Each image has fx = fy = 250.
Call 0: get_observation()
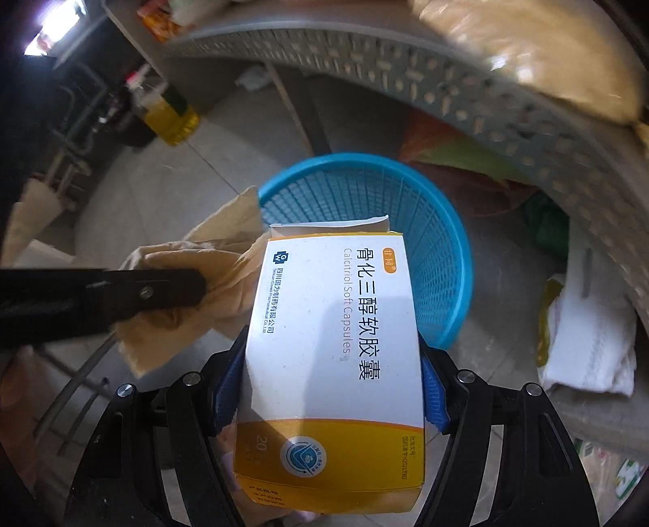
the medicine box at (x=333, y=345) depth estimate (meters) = 0.090
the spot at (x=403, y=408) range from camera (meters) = 0.074
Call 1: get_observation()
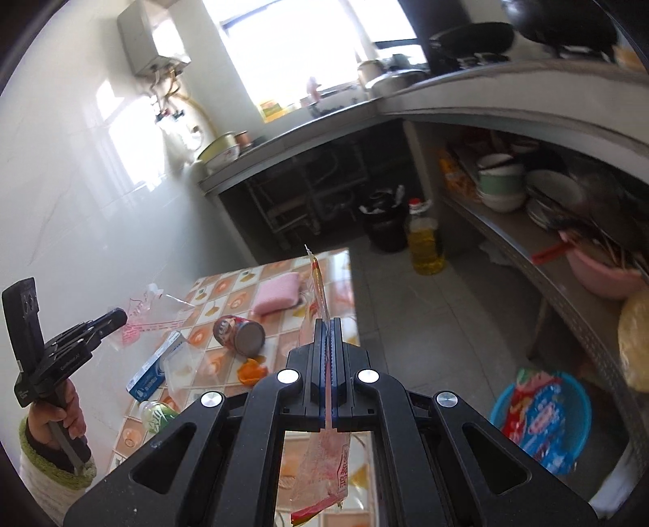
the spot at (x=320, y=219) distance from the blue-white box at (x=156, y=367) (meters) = 1.384
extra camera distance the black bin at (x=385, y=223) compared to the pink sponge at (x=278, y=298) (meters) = 0.739
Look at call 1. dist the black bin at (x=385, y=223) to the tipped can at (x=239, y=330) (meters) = 0.988
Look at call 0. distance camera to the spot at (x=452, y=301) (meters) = 0.215
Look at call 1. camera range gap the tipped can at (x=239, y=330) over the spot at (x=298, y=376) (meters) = 0.318
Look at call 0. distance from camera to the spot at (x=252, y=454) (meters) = 0.066
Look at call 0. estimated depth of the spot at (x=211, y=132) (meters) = 0.672
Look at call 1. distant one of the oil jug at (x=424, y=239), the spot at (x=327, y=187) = spot at (x=327, y=187)
